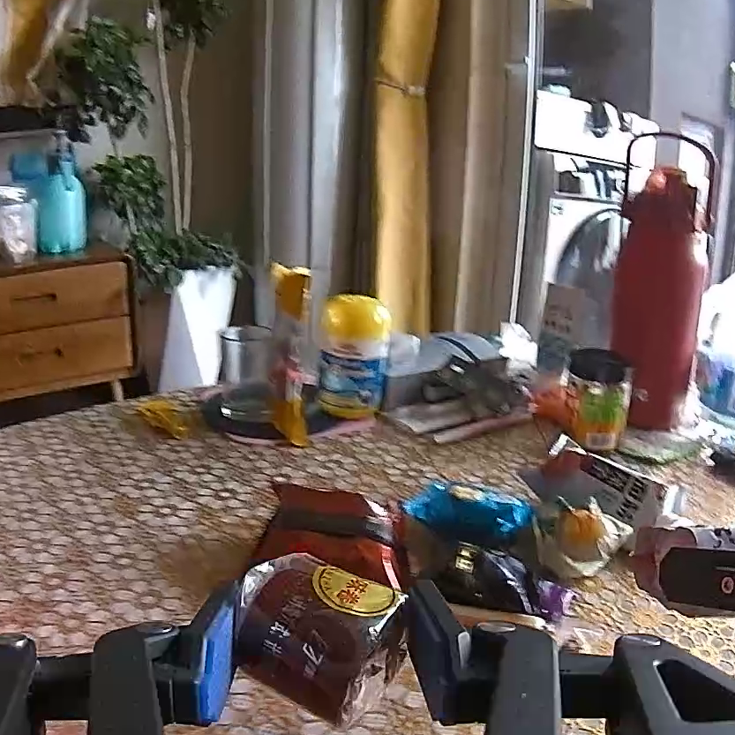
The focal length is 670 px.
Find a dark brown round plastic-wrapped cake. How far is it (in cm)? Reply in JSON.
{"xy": [324, 637], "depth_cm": 12.6}
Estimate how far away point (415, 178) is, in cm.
161.6
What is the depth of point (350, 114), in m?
1.582
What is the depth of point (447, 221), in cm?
164.5
